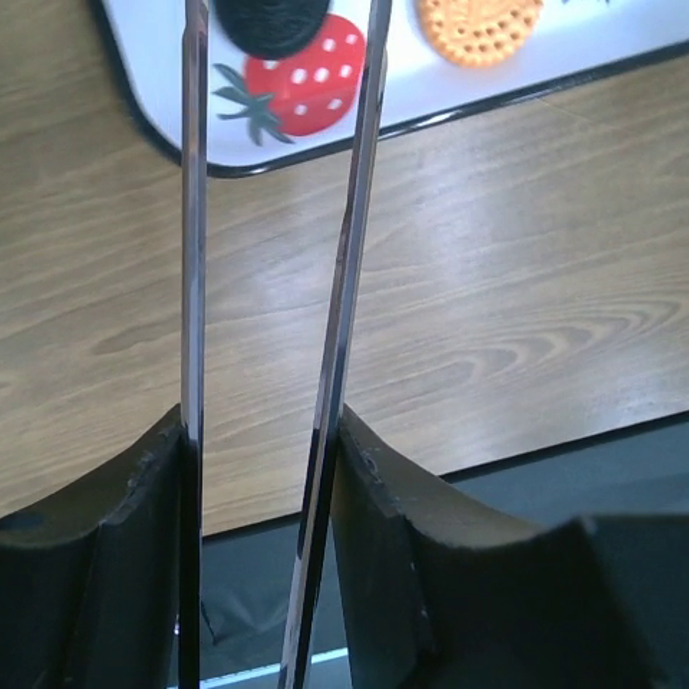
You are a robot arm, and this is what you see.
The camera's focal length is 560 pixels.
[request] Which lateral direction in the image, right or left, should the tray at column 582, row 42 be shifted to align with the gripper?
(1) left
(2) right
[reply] 1
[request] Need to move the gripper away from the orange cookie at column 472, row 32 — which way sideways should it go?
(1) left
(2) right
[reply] 1
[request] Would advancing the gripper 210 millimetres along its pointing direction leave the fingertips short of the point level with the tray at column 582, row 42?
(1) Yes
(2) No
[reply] 2
